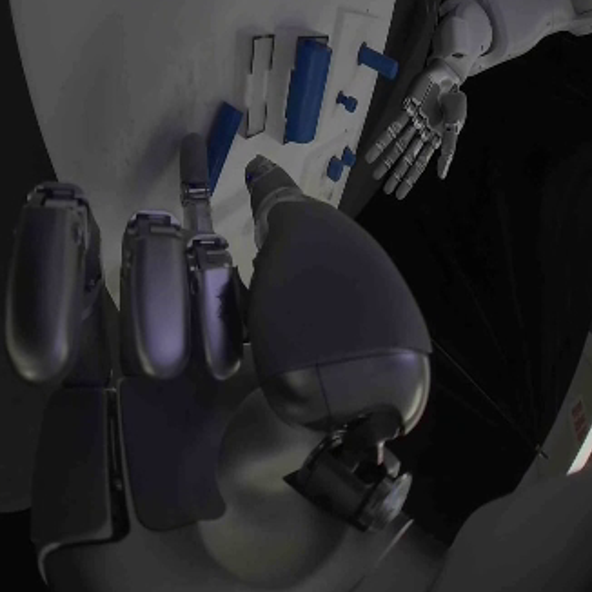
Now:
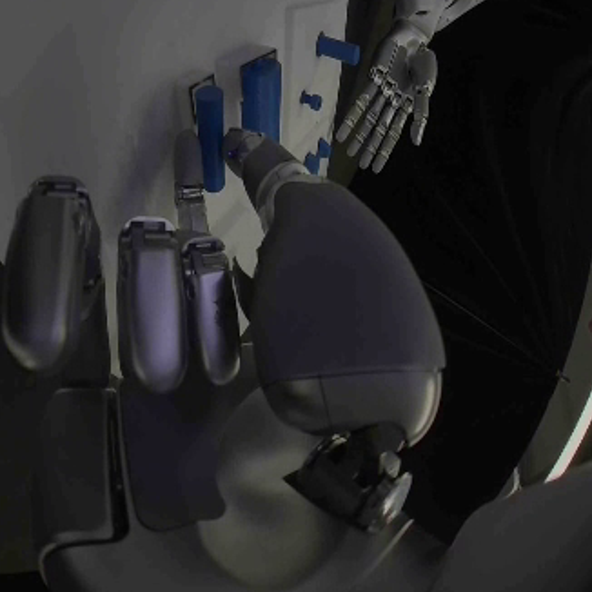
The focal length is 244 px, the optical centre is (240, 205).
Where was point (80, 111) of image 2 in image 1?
[153, 17]
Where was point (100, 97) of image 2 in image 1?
[174, 12]
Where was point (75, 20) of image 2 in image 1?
out of view
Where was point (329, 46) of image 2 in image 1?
[370, 57]
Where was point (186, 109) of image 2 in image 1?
[242, 61]
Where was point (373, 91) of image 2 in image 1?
[404, 121]
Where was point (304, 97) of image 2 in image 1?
[340, 97]
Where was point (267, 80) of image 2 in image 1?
[319, 58]
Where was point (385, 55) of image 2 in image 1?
[420, 89]
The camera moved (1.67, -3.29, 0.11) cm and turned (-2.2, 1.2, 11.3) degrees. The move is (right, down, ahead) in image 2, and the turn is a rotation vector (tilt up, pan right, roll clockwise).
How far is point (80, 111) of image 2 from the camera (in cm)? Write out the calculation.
Same point in image 1: (153, 17)
Lens distortion: too large to triangulate
Estimated depth ≈ 9.9 cm
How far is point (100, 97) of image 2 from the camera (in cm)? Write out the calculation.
Same point in image 1: (174, 12)
Lens distortion: too large to triangulate
Estimated depth ≈ 10.4 cm
